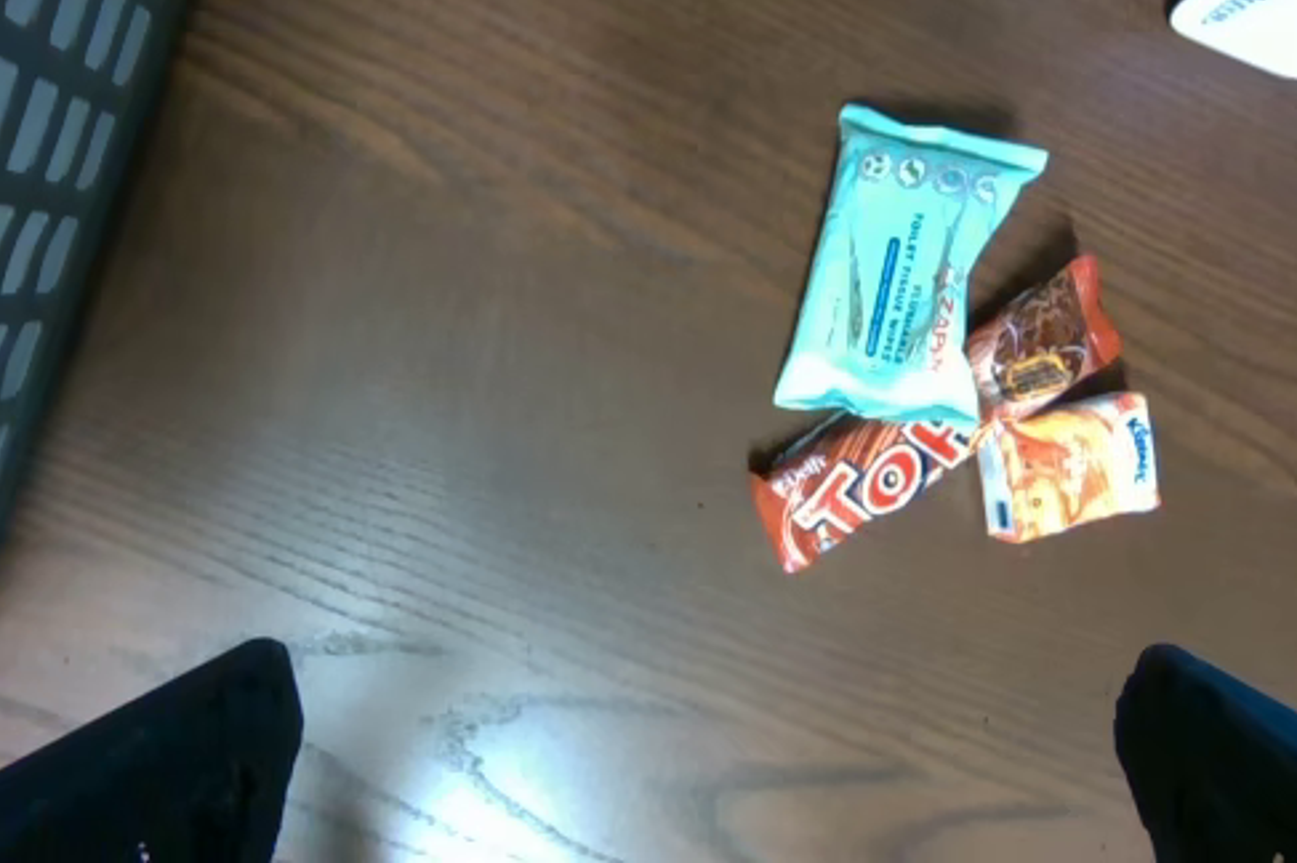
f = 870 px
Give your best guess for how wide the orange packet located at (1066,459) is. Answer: Maybe 2.0in.
